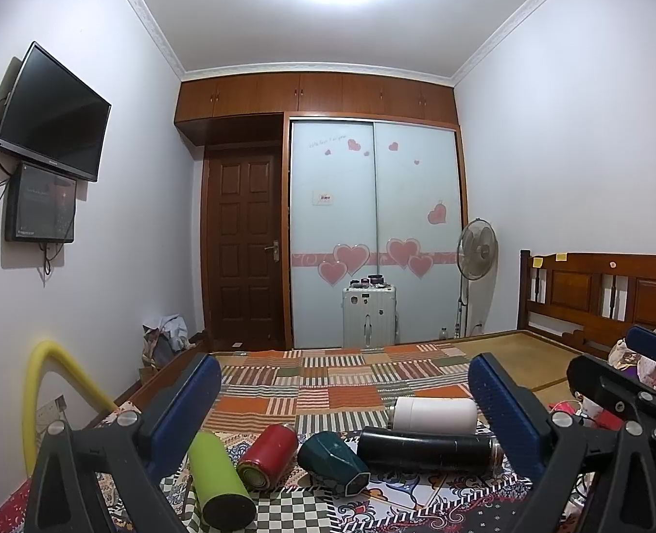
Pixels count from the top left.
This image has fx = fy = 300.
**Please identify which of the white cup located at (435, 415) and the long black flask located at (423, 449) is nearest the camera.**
The long black flask.

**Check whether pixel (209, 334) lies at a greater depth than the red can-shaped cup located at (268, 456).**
Yes.

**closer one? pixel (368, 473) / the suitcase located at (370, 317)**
Pixel (368, 473).

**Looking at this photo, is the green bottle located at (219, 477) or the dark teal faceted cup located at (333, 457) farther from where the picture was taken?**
The dark teal faceted cup.

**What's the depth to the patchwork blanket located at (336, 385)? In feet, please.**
~4 ft.

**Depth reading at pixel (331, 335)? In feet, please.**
~8 ft.

